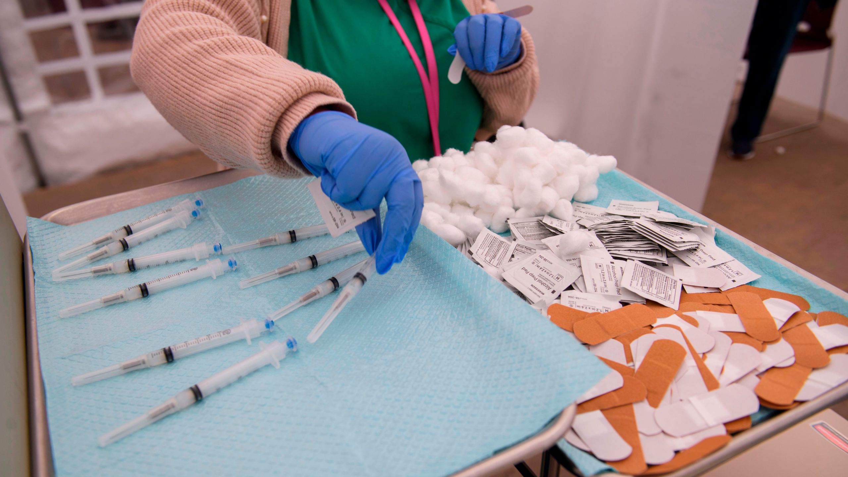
### Bigger object, the white bandage wrapper located at column 706, row 410 or the syringe located at column 179, row 350? answer pls
Answer in JSON.
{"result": "syringe"}

### Roughly how far is the white bandage wrapper located at column 706, row 410 from the blue nitrile glove located at column 363, row 179 in the actual scene? In cm, please. Answer in JSON.
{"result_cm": 26.1}

### Tell me how wide the syringe barrel located at column 247, row 366 is. In cm, please. Answer in JSON.
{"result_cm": 0.9}

### How far does the camera sit from the blue nitrile glove located at column 363, row 179? In cm, please. Answer in JSON.
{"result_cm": 40.9}

### How far off is the syringe barrel located at column 247, row 366 from whoever took this picture? In cm, please. Answer in JSON.
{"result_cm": 37.7}

